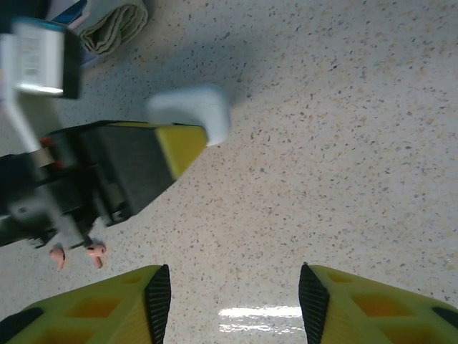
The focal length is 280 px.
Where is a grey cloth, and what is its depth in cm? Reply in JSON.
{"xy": [113, 21], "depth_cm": 25.8}
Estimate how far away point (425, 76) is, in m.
0.196
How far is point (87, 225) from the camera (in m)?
0.169
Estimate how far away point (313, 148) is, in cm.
23.2
